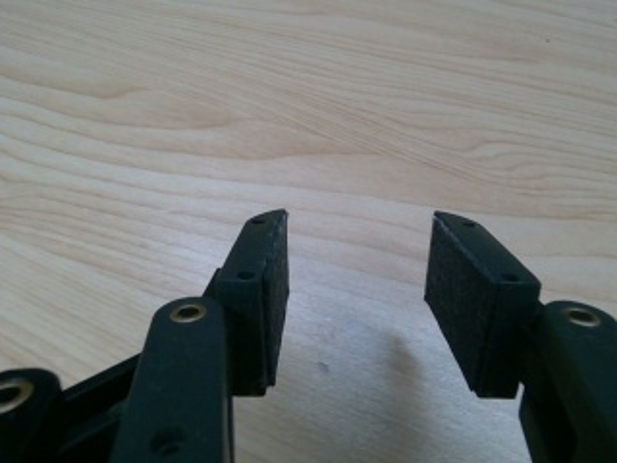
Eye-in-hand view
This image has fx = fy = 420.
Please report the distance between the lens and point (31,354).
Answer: ~4.7 in.
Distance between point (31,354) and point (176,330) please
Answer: ~3.2 in.
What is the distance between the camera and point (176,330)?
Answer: ~2.6 in.
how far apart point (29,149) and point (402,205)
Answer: ~5.7 in.
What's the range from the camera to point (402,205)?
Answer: ~5.9 in.
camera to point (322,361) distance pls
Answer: ~4.6 in.
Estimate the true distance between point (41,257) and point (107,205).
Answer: ~1.0 in.
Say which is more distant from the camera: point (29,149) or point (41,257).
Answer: Point (29,149).
